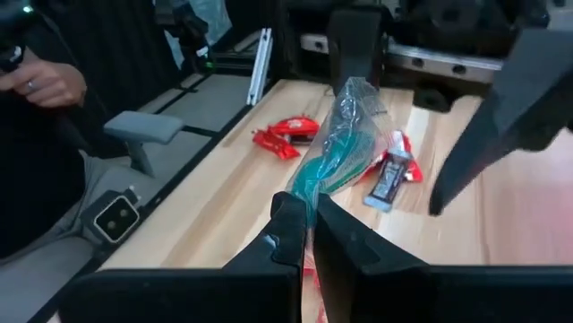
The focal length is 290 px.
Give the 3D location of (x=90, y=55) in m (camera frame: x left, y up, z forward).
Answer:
(1.416, 0.765, 2.105)

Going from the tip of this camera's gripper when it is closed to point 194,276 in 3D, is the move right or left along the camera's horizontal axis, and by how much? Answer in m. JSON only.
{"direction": "left", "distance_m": 0.021}

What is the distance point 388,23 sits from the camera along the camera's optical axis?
0.149 m

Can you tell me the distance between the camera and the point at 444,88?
16.1 centimetres

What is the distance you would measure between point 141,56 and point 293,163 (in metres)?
2.527

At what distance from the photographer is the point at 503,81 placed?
11.1 centimetres

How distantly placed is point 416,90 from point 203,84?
2845 millimetres

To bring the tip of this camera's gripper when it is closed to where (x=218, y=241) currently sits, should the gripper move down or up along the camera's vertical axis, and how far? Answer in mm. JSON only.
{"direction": "down", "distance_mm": 74}

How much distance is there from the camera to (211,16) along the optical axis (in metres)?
2.940

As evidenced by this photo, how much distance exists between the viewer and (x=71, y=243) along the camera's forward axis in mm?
371

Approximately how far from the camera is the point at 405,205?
33.5 centimetres

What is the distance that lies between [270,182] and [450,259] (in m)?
0.223

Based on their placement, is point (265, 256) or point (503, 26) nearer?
point (265, 256)

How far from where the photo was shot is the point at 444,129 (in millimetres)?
426

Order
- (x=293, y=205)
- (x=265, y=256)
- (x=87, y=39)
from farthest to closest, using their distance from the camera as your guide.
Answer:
(x=87, y=39)
(x=293, y=205)
(x=265, y=256)

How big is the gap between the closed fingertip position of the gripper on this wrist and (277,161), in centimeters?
31.7

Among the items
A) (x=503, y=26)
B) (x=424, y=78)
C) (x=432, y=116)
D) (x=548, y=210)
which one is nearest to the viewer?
(x=503, y=26)

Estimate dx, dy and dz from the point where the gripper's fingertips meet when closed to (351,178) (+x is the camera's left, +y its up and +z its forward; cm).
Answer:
(-1.5, 1.1, 0.3)

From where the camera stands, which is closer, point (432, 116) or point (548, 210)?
point (548, 210)

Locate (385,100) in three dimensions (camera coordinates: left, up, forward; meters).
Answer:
(-0.175, 0.103, 0.508)

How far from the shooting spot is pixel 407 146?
38.3cm

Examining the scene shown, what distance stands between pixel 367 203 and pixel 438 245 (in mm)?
84

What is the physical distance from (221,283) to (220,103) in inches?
98.46

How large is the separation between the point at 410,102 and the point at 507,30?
387mm

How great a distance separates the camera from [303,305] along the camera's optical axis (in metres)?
0.264

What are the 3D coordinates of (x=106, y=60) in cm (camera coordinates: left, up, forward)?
(136.6, 76.0, 220.6)

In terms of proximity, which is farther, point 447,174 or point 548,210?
point 548,210
